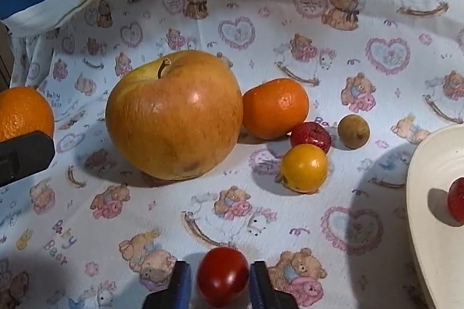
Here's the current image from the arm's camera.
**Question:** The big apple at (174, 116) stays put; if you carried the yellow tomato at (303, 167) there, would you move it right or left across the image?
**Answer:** Left

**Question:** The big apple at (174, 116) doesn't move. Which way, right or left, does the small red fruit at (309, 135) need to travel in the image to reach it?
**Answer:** Left

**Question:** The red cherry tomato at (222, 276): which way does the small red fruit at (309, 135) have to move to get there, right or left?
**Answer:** Left

